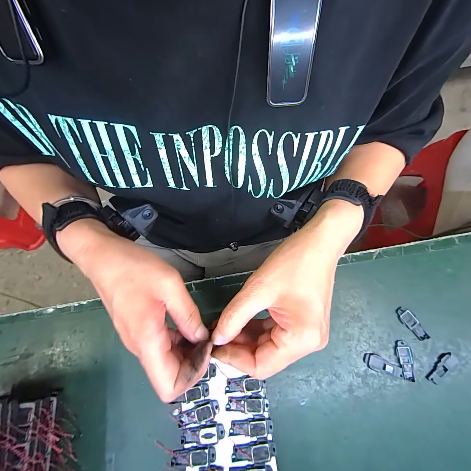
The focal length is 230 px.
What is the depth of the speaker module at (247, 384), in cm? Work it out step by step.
Edge pixels: (225, 387), (264, 386)
Physical span ≈ 3.8 cm
Span in the image = sqrt((264 - 225)^2 + (387 - 386)^2) = 39 px
Distance = focal length * physical span / span in the image = 230 * 3.8 / 39 = 22.4 cm
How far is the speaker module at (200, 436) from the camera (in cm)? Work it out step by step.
Edge pixels: (180, 440), (224, 432)
Physical span ≈ 4.1 cm
Span in the image = sqrt((224 - 180)^2 + (440 - 432)^2) = 45 px
Distance = focal length * physical span / span in the image = 230 * 4.1 / 45 = 21.0 cm
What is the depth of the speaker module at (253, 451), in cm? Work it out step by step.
Edge pixels: (231, 455), (275, 452)
Physical span ≈ 3.9 cm
Span in the image = sqrt((275 - 231)^2 + (455 - 452)^2) = 44 px
Distance = focal length * physical span / span in the image = 230 * 3.9 / 44 = 20.4 cm
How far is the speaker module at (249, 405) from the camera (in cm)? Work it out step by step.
Edge pixels: (226, 403), (268, 406)
Physical span ≈ 4.0 cm
Span in the image = sqrt((268 - 226)^2 + (406 - 403)^2) = 42 px
Distance = focal length * physical span / span in the image = 230 * 4.0 / 42 = 21.9 cm
